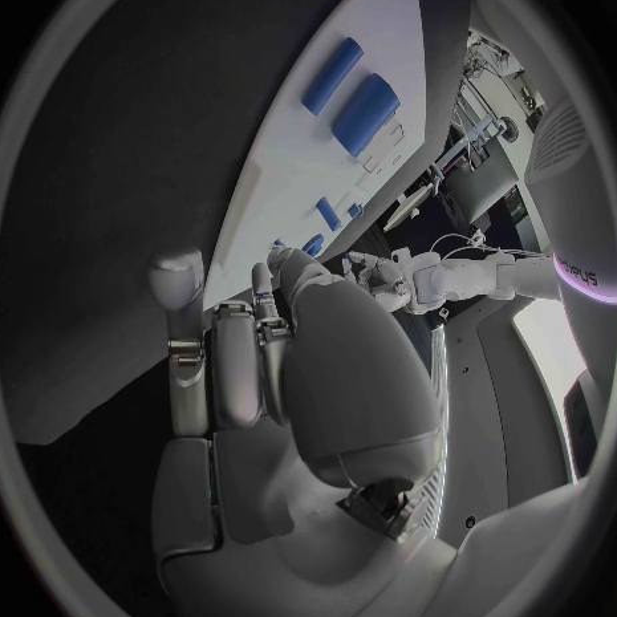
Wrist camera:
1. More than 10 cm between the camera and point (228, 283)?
Yes
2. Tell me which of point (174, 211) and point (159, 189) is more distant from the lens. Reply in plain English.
That would be point (174, 211).
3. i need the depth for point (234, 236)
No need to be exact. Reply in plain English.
Close to 15 cm.
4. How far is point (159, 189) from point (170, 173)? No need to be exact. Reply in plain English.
It's about 1 cm.
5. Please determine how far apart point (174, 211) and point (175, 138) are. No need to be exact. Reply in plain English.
It's about 5 cm.
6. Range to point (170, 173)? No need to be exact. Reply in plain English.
Somewhere near 8 cm.
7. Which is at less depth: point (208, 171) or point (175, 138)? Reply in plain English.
Pretty sure it's point (175, 138).
